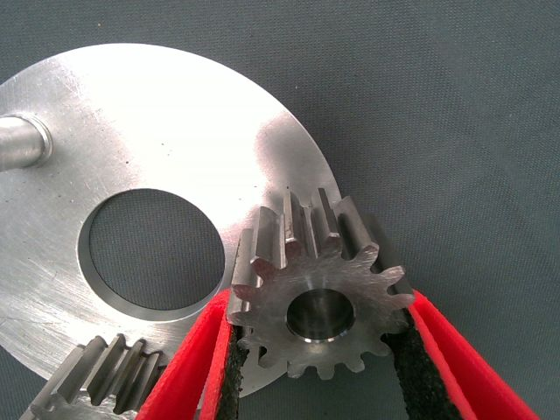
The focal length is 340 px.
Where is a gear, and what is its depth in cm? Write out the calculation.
Position in the image: (311, 301)
Edges: (258, 221), (363, 362)
Span in the image = √((363 - 258)² + (362 - 221)²) = 176 px
True span ≈ 4.3 cm
Distance = focal length × true span / span in the image = 340 × 4.3 / 176 = 8.3 cm
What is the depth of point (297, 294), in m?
0.072
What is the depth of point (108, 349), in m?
0.118
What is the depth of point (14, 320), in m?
0.119
